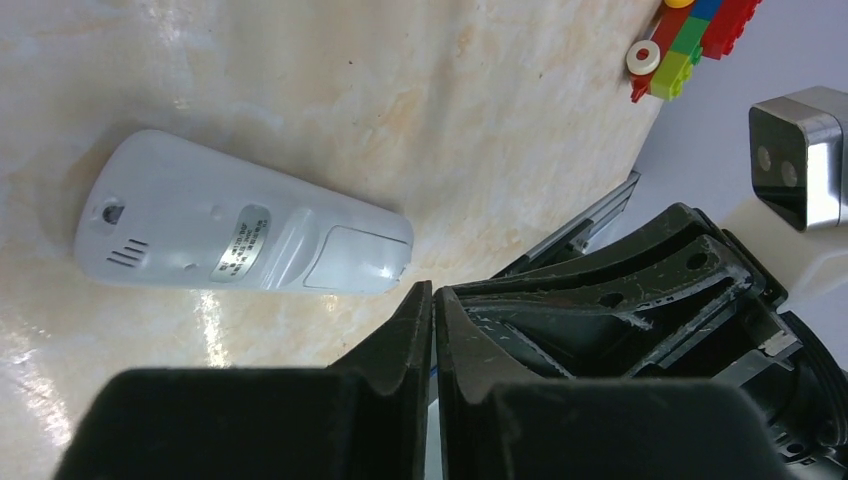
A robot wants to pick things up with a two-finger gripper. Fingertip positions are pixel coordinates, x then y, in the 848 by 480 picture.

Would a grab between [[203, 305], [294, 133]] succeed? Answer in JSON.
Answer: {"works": true}

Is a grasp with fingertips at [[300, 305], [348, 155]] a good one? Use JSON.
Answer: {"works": true}

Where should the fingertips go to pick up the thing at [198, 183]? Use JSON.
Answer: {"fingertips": [[256, 299], [324, 156]]}

